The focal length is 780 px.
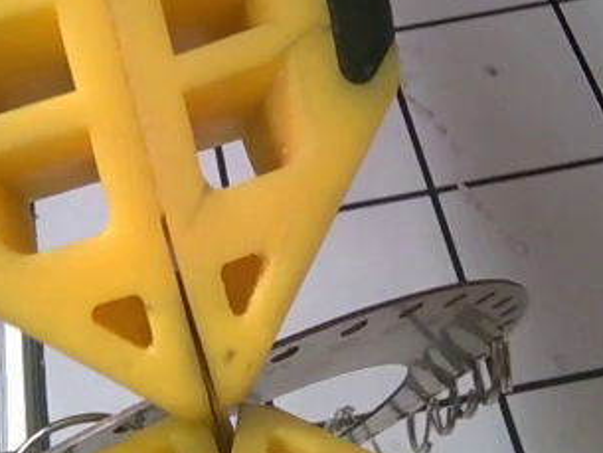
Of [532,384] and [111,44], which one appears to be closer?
[111,44]

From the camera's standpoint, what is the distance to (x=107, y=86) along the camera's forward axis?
2.61 inches

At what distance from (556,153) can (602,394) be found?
119mm

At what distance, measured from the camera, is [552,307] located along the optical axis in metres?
0.375

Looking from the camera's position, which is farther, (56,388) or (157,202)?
(56,388)

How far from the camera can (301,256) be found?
0.252 ft

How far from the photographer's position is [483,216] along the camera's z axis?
0.393 metres

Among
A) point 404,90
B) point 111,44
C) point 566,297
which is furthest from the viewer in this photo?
point 404,90

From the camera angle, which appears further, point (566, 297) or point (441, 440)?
point (566, 297)

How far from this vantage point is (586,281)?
381mm

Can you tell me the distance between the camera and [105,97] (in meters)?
0.067

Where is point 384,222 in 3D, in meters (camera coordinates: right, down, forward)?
(0.039, -0.003, 0.390)

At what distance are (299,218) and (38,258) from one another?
2.5 centimetres

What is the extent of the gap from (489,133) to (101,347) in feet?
1.188

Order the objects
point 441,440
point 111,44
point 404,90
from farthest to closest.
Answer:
1. point 404,90
2. point 441,440
3. point 111,44

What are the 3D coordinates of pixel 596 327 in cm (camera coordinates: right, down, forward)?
(13.1, 4.5, 37.3)

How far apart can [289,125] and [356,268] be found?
0.307m

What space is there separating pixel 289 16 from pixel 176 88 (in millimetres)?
12

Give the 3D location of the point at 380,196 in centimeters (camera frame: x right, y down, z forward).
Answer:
(3.8, -1.5, 39.5)

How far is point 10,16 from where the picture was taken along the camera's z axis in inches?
2.48

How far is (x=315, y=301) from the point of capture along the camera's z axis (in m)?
0.372

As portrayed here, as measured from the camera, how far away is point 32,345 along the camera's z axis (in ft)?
1.168
